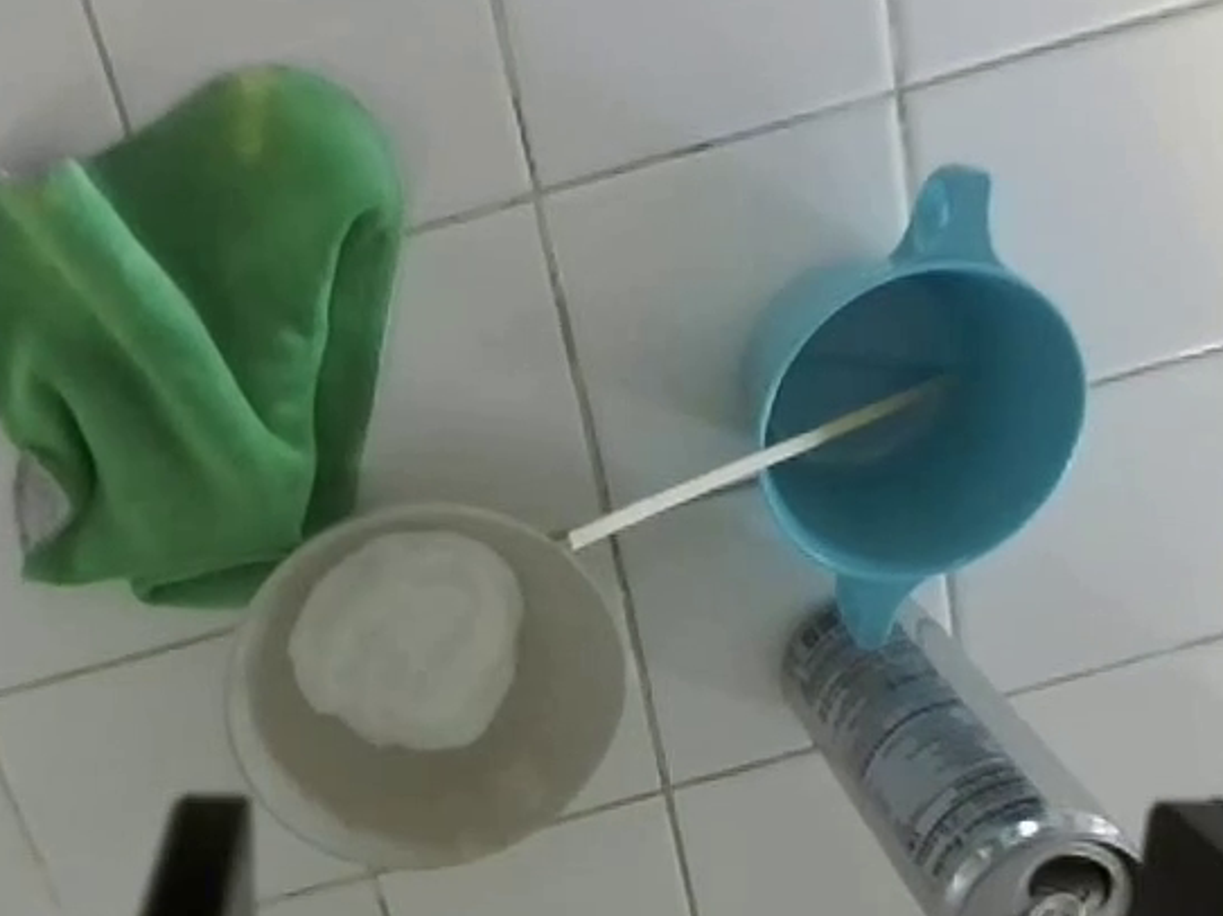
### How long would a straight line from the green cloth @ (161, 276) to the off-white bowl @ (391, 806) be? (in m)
0.188 meters

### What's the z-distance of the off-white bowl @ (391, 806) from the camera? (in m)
0.551 meters

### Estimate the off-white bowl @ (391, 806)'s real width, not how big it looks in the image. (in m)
0.130 meters

